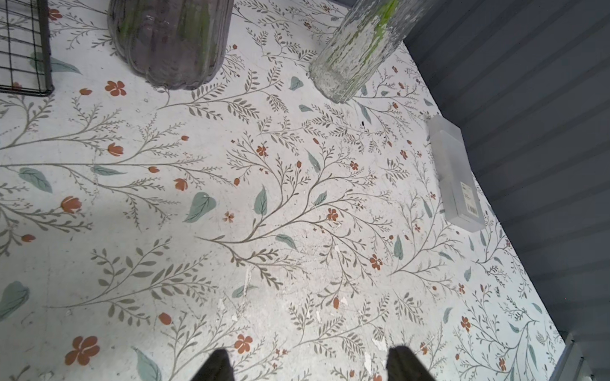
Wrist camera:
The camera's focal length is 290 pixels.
Taking depth into account, what's the distance between the point at (559,363) and the point at (313,50)? -> 62.3 cm.
how much behind the point at (265,336) is the point at (579,372) -> 24.5 cm.
What distance separates the point at (476,90) from the camera? -> 61.3 cm.
When you look at this photo, can you tell me which of the two, the point at (559,363) or the point at (324,355), is positioned farther away from the camera that took it? -> The point at (559,363).
Estimate the distance that separates the point at (476,90) and the point at (324,355). -> 60.0 cm.
Which is nearer to the camera, would you say: the point at (313,50) or the point at (361,237)? -> The point at (361,237).
